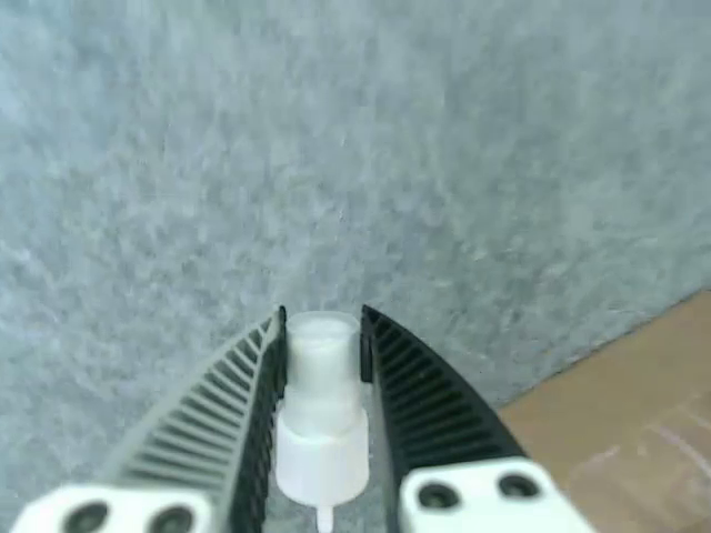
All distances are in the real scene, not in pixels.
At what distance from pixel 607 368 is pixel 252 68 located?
184 mm

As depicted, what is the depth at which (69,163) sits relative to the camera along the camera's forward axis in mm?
169

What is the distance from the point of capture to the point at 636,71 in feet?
0.630

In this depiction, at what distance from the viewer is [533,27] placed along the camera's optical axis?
181 millimetres

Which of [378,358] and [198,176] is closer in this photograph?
[378,358]

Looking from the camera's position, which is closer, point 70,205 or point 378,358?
point 378,358

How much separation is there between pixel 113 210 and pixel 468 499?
6.03 inches

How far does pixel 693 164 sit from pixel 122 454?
0.753 feet

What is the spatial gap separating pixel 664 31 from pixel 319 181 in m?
0.143

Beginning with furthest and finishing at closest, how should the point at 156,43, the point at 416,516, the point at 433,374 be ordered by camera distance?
the point at 156,43 → the point at 433,374 → the point at 416,516

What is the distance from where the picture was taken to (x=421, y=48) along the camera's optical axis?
0.580 feet

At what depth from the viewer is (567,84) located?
189 millimetres

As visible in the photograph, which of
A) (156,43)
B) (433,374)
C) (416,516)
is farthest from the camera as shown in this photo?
(156,43)

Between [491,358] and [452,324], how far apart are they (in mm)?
25

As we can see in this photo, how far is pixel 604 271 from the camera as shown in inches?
8.43

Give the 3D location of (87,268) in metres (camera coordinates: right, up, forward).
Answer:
(-0.095, 0.001, 0.179)

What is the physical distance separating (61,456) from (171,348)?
63 mm

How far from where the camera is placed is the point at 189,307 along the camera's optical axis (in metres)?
0.189

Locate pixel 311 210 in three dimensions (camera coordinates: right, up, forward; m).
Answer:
(-0.016, 0.023, 0.186)

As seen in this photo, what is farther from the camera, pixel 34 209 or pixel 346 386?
pixel 34 209

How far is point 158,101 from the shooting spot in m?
0.168

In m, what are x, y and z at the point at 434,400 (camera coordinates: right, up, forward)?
(0.016, -0.025, 0.099)

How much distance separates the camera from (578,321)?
21.9cm
